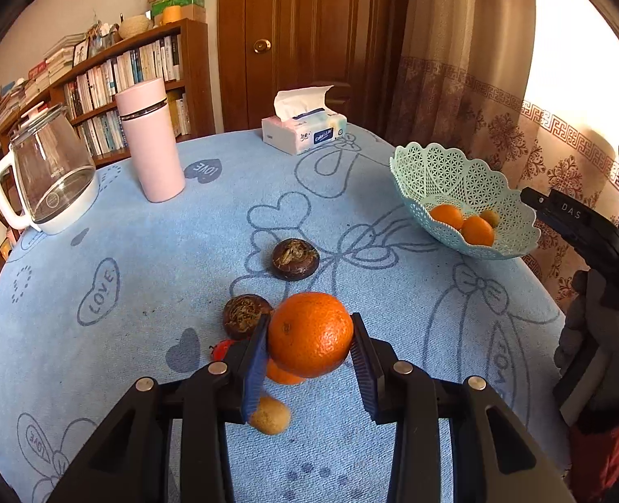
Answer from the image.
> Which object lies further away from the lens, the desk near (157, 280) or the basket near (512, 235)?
Ranking the desk near (157, 280) and the basket near (512, 235) by depth, the farther comes out as the basket.
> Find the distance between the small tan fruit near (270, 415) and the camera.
The small tan fruit near (270, 415) appears at a camera distance of 0.124m.
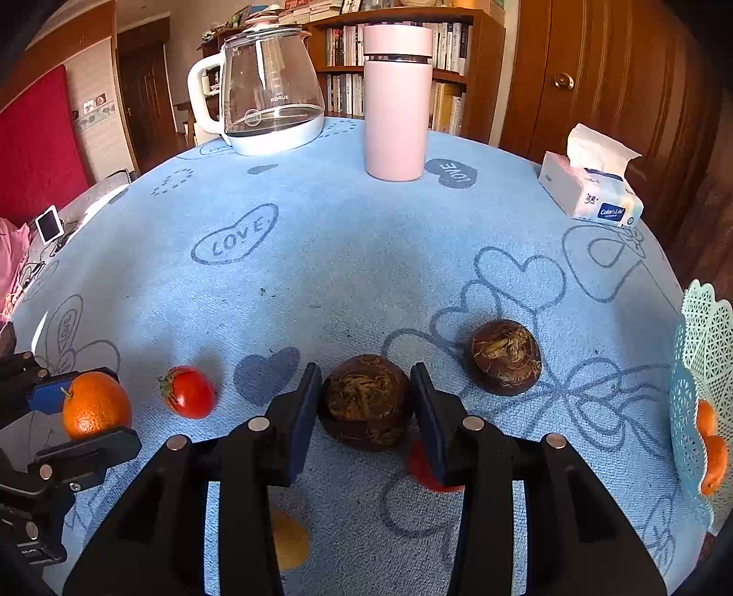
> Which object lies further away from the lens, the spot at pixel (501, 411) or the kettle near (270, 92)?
Ranking the spot at pixel (501, 411) and the kettle near (270, 92) by depth, the farther comes out as the kettle near (270, 92).
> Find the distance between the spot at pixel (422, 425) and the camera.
The spot at pixel (422, 425) appears at a camera distance of 0.094m.
